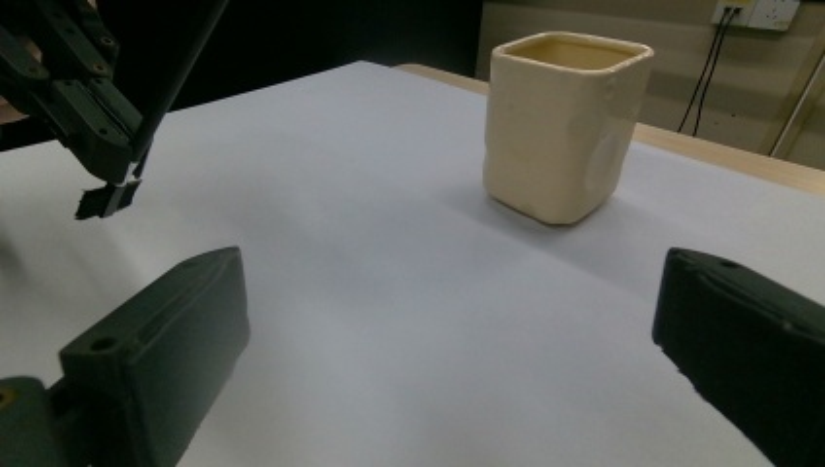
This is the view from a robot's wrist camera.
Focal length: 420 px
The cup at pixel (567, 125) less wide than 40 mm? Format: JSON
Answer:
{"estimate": false}
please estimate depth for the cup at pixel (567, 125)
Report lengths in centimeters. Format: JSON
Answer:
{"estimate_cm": 24.7}
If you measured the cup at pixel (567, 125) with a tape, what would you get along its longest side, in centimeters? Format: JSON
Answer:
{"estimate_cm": 13.7}
